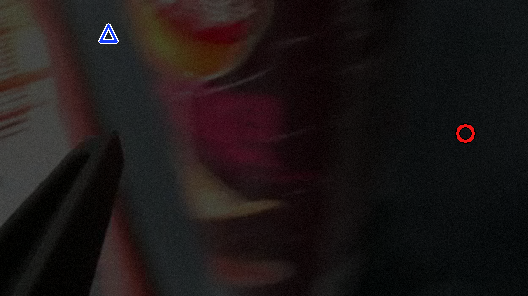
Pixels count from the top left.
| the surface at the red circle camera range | 11.3 inches |
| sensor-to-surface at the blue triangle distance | 13.4 inches |
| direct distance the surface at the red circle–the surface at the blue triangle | 8.5 inches |
